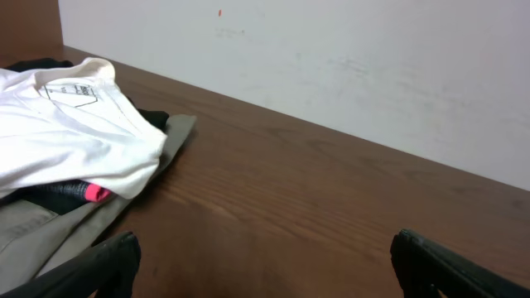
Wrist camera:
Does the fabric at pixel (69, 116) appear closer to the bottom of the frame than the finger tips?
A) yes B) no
B
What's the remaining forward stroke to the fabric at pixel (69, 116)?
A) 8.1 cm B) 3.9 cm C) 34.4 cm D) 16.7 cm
D
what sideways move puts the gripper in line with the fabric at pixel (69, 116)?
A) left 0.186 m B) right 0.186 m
A
